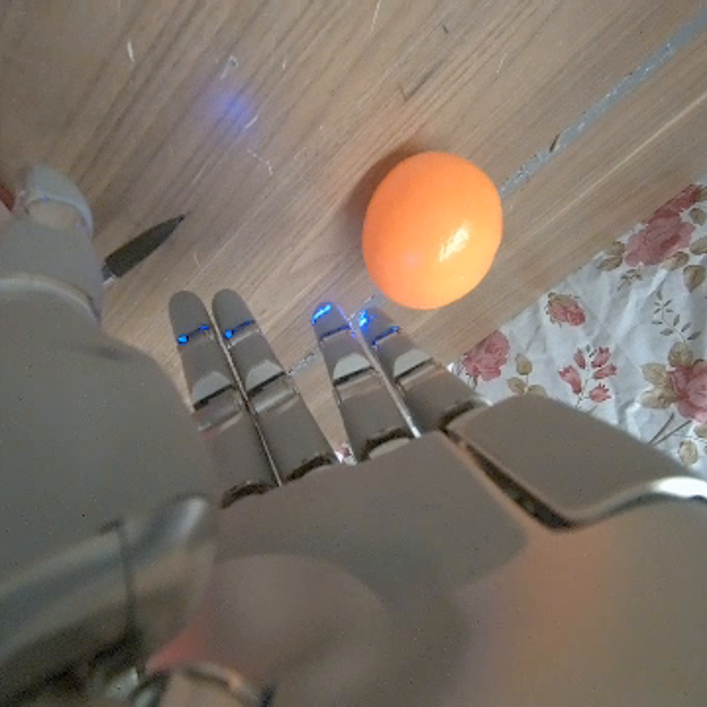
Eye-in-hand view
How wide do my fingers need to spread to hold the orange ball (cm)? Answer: roughly 6.9 cm
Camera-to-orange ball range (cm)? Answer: roughly 21.5 cm
